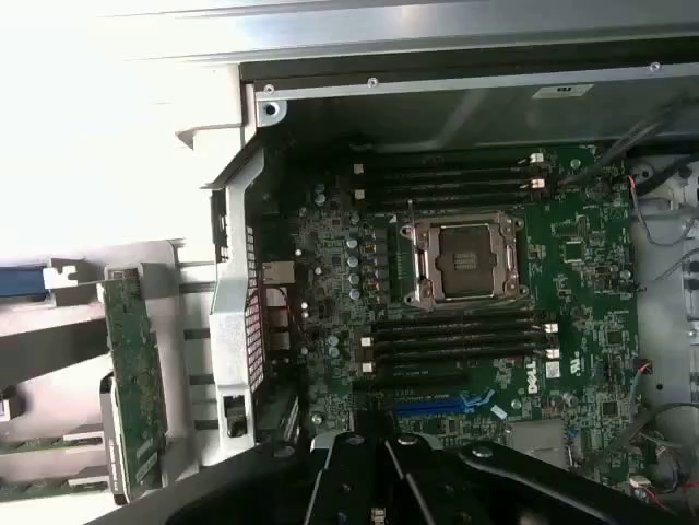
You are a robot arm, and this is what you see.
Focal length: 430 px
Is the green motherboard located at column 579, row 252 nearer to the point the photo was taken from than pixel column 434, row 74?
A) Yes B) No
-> B) No
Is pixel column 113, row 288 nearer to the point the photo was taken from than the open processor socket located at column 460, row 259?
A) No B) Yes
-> B) Yes
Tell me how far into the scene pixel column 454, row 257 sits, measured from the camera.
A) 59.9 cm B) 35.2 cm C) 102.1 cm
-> B) 35.2 cm
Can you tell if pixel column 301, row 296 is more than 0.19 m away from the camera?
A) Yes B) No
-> A) Yes
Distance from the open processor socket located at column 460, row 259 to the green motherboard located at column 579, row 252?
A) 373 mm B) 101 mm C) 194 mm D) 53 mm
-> B) 101 mm
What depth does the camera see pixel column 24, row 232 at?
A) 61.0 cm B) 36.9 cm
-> B) 36.9 cm
